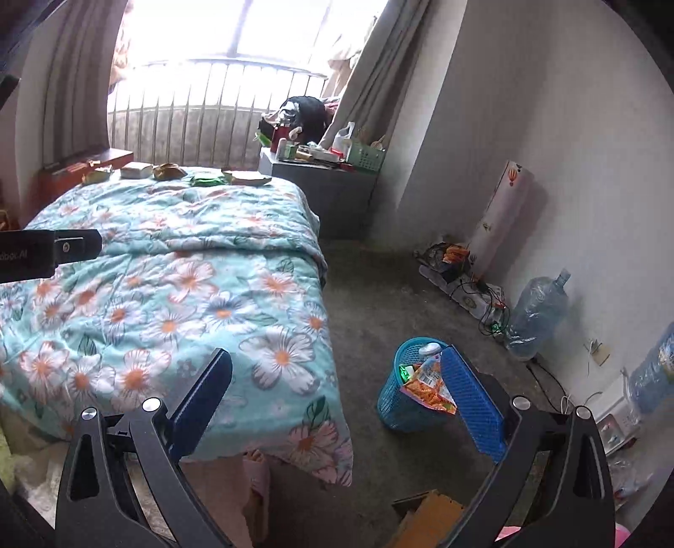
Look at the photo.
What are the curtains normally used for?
Blocking light and giving privacy.

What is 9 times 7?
Nine times seven is 63.

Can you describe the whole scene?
This is a bedroom with a floral-covered bed in front of a bright window with curtains and a railing. A cluttered grey cabinet stands beside the bed, and a full basket, large plastic bottles and cables are on the bare floor to the right. Two robot grippers reach in from the bottom of the view.

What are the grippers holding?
Nothing, they are empty.

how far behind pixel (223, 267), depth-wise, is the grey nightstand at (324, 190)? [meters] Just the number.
0.923

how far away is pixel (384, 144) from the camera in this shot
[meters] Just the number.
1.311

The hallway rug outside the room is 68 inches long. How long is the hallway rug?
68 inches.

